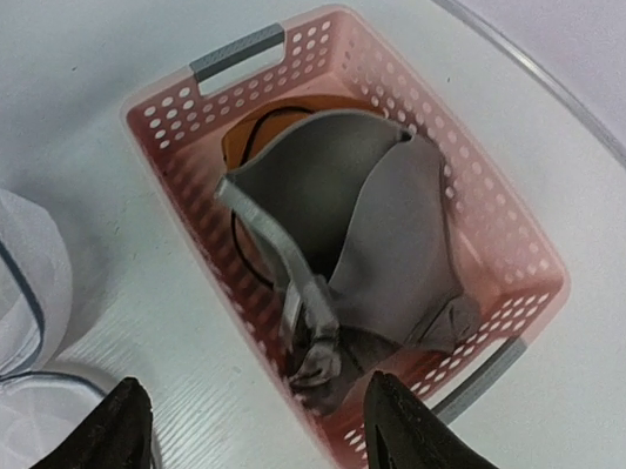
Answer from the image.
If the gripper were to line up with the soft bra at 359,218, would it shift left or right? -> right
Question for the scene: gripper goes 40 cm ahead in its facing direction — is the pink basket at 162,135 still beyond it? -> no
How far do the fingertips need to slide left or right to match up with the pink basket at 162,135? -> left 7.6 cm
